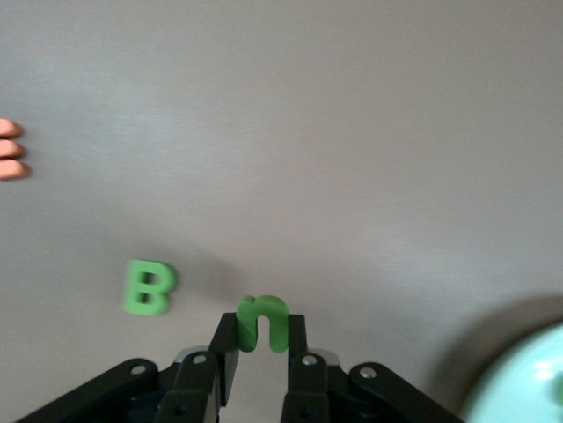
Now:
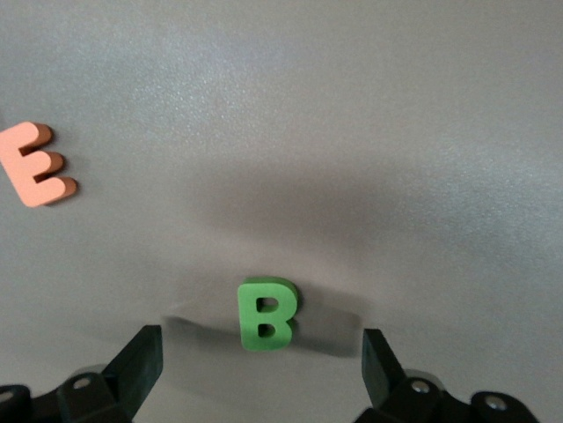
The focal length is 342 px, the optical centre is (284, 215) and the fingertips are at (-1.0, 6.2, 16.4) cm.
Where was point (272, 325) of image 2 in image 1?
[152, 295]
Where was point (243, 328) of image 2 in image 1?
[129, 295]
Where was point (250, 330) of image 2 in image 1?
[135, 296]
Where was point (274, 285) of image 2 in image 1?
[156, 264]
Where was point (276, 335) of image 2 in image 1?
[154, 303]
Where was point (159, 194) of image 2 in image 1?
[89, 187]
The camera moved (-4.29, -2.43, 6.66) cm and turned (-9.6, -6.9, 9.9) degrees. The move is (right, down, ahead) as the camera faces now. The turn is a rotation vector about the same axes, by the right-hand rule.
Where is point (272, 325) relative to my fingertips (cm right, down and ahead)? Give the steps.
In image 1: (152, 295)
Lens distortion: small
Without the rotation = (152, 295) rotated by (9.6, 6.9, -9.9) degrees = (210, 251)
Shift in y = 251 - 325 = -74 px
Pixels from centre = 251 - 215 = 36 px
Depth = (focal length · move down - pixels from centre · move ahead) / shift = (342 · (-2.43) - 36 · 6.66) / (-74) = (-831.06 - 239.76) / (-74) = -1070.82 / (-74) = 14.5 cm
Right of the camera = (x - centre x) · depth / focal length = (272 - 284) · 14.5 / 342 = -0.5 cm
Down from the camera = (y - centre y) · depth / focal length = (325 - 215) · 14.5 / 342 = 4.7 cm
Offset = (right, down, depth) - fingertips = (-0.5, 4.7, 14.5) - (-1.0, 6.2, 16.4) = (0.5, -1.5, -1.9) cm
Would closing now pinch that exact spot? maybe
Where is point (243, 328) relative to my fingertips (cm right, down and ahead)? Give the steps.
In image 1: (129, 295)
Lens distortion: small
Without the rotation = (129, 295) rotated by (9.6, 6.9, -9.9) degrees = (190, 254)
Shift in y = 254 - 328 = -74 px
Pixels from centre = 254 - 215 = 39 px
Depth = (focal length · move down - pixels from centre · move ahead) / shift = (342 · (-2.43) - 39 · 6.66) / (-74) = (-831.06 - 259.74) / (-74) = -1090.8 / (-74) = 14.7 cm
Right of the camera = (x - centre x) · depth / focal length = (243 - 284) · 14.7 / 342 = -1.8 cm
Down from the camera = (y - centre y) · depth / focal length = (328 - 215) · 14.7 / 342 = 4.9 cm
Offset = (right, down, depth) - fingertips = (-1.8, 4.9, 14.7) - (-1.0, 6.2, 16.4) = (-0.8, -1.3, -1.7) cm
Would closing now pinch that exact spot? maybe
